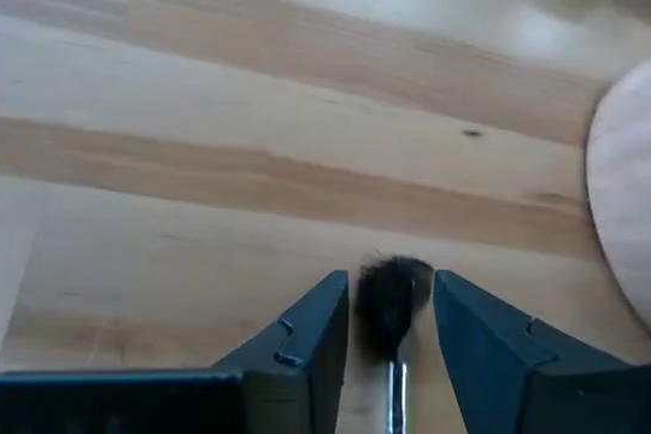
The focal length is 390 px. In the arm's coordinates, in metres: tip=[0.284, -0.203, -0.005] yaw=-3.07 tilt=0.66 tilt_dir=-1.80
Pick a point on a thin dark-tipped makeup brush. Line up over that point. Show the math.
Thin dark-tipped makeup brush: pixel (392, 303)
Where the gripper would land: (383, 289)
Gap right in the picture ≈ 0.003 m
Gap up in the picture ≈ -0.004 m
Picture right, in the arm's axes = (cos(yaw), sin(yaw)) = (cos(-3.07), sin(-3.07)) = (-0.997, -0.072)
Picture up, in the arm's axes = (-sin(yaw), cos(yaw)) = (0.072, -0.997)
Move = gap right × picture right + gap up × picture up = 0.003 × (-0.997, -0.072) + (-0.004) × (0.072, -0.997) = (-0.003, 0.004) m
Goal = tip + move = (0.284, -0.203) + (-0.003, 0.004) = (0.281, -0.199) m
Distance to move = √((-0.003)² + 0.004²) = 0.005 m
Lined up to begin with (within 0.02 m)? 0.005 < 0.02, so yes
